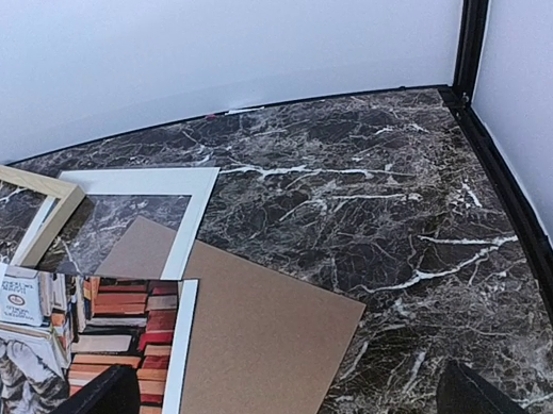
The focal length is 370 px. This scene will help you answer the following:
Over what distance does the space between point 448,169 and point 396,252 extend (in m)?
0.14

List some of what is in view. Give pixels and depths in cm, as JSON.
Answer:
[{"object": "board", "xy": [256, 353], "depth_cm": 31.9}]

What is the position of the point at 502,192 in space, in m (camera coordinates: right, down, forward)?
(0.282, -0.018, 0.396)

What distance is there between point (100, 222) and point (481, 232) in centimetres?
47.8

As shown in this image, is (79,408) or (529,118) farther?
(529,118)

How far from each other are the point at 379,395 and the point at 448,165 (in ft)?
0.95

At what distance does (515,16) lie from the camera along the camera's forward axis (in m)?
0.37

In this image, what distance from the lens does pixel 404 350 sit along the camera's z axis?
11.69 inches

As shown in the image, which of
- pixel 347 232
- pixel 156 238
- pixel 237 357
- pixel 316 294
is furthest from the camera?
pixel 156 238

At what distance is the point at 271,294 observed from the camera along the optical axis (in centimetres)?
35.6

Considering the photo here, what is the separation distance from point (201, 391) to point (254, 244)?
167 millimetres

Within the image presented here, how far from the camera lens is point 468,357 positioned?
0.28 meters

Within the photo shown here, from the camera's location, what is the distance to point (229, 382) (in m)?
0.30

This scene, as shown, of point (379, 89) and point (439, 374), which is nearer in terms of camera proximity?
point (439, 374)

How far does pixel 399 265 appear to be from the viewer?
0.35m

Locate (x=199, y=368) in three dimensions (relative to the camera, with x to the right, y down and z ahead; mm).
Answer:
(-73, 152, 316)

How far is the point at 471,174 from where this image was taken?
0.41m

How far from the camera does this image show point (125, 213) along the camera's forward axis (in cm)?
46.6
